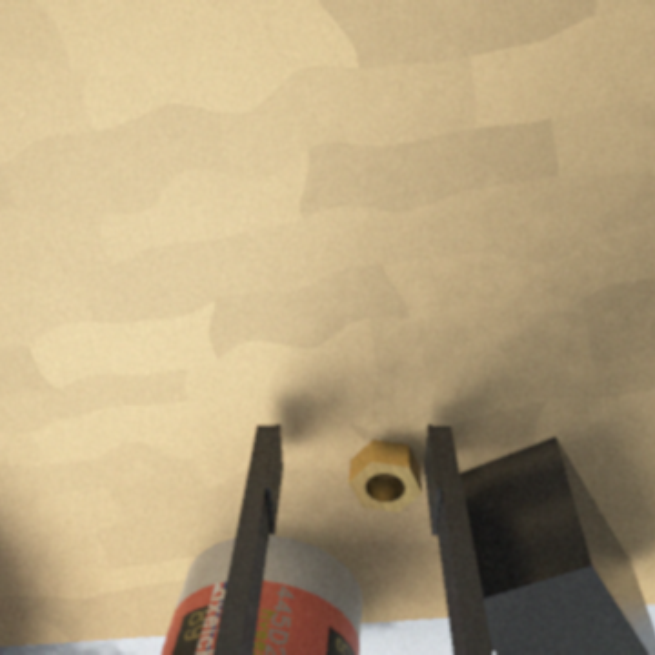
Q1. The gripper must shift which way to line up with the block at (x=552, y=561), left or right?
A1. The lateral correction needed for the block at (x=552, y=561) is to the right.

Q2. Tell me how much farther the gripper must advance to line up with point (x=80, y=251). Give it in inches.
A2. The along-axis distance from the fingertips to point (x=80, y=251) works out to 0.4 in.

Q3. Point (x=275, y=350) closer than 0.6 in to the fingertips? Reply YES or NO.
A3. NO

Q4. Side of point (x=80, y=251) with respect to the end effector: left or right?
A4. To reach point (x=80, y=251), the hand has to go left.

